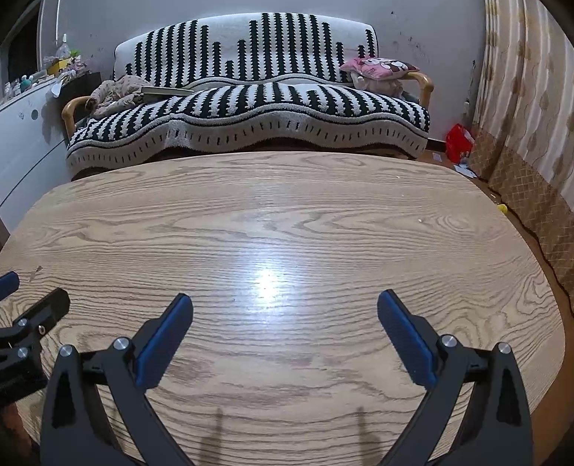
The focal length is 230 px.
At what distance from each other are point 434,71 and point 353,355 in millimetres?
1995

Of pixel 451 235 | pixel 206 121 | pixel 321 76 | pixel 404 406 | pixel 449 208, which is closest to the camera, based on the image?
pixel 404 406

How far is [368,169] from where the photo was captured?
0.39m

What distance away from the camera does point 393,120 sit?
743 millimetres

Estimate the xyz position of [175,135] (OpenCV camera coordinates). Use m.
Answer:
(-0.381, -0.333, 0.662)

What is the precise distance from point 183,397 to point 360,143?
89.1 cm

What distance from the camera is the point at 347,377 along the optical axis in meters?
0.15

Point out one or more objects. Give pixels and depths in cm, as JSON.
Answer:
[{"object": "red bag", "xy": [459, 140], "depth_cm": 145.8}]

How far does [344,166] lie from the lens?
1.294 ft

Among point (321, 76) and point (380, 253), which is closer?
point (380, 253)

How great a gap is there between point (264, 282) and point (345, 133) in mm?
721

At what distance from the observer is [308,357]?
6.61 inches

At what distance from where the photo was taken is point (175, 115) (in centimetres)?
65.3

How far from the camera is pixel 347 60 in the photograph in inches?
39.33

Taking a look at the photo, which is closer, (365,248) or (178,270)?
(178,270)

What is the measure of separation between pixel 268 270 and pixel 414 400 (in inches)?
7.57

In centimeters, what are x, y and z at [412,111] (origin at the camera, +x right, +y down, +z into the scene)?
(52.5, -50.8, 74.9)

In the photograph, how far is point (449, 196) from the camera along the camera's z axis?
13.66 inches
